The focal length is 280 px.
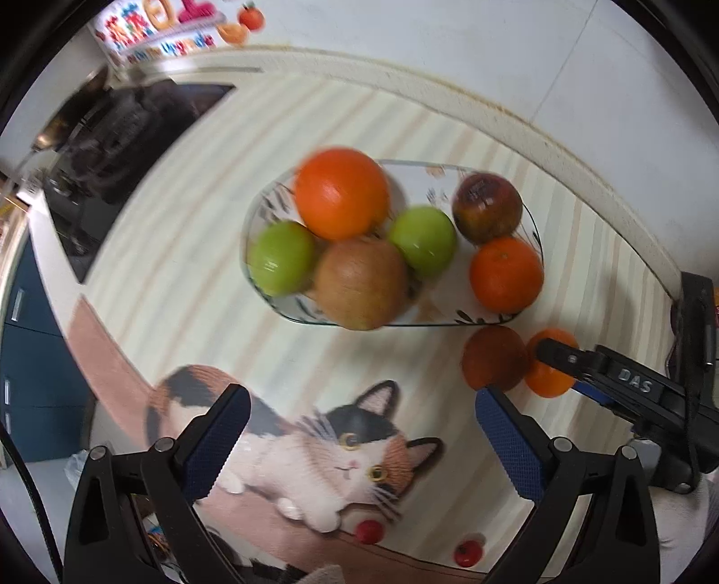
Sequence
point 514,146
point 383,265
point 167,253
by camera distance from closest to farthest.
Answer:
point 383,265, point 167,253, point 514,146

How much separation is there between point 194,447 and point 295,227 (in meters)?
0.17

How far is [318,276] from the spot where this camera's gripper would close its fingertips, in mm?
83

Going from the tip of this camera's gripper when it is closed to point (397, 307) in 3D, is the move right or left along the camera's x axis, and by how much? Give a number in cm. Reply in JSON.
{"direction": "right", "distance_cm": 2.4}

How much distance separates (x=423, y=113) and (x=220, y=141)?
27.5 cm

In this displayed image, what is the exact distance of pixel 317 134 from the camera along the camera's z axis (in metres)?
0.28

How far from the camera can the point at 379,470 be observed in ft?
0.69

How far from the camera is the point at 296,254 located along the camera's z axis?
0.628 ft

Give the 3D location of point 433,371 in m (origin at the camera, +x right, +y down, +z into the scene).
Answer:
(0.062, 0.057, 0.228)

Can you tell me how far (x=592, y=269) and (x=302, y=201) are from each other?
0.34 m

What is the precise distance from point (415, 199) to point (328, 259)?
129 mm

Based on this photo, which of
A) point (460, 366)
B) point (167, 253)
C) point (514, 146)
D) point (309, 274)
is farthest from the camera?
point (514, 146)

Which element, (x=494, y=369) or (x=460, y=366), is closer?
(x=494, y=369)

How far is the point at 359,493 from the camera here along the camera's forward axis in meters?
0.20

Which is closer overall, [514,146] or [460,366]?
[460,366]

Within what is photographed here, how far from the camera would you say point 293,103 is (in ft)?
0.99

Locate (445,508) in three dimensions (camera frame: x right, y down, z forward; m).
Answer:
(0.079, 0.191, 0.200)

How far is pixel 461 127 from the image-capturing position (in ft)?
0.95

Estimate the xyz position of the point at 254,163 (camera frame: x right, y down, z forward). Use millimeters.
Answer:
(-126, -168, 277)

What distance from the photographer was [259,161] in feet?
0.91

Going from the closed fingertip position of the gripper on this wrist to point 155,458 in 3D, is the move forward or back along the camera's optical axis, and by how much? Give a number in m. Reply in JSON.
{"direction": "back", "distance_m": 0.076}

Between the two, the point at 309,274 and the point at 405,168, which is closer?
the point at 309,274

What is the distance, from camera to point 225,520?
193 mm

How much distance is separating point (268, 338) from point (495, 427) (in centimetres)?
19.8

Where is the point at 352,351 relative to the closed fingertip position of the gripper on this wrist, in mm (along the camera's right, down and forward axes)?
(-8, 4, 102)

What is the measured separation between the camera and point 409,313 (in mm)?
220

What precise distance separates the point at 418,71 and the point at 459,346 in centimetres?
34.1
